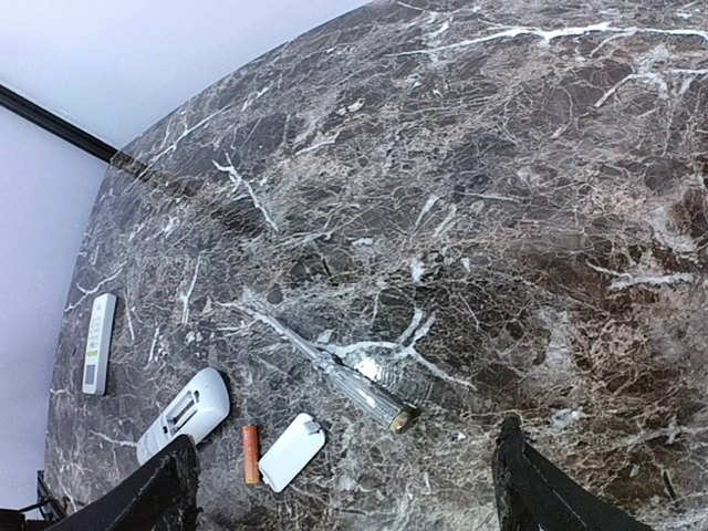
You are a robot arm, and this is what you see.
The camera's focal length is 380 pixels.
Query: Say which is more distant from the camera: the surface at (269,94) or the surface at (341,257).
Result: the surface at (269,94)
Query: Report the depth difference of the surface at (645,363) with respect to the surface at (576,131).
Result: -5 cm
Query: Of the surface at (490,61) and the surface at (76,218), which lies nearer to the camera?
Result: the surface at (490,61)
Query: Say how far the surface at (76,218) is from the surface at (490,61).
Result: 80 cm
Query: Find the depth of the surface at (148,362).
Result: 36 cm
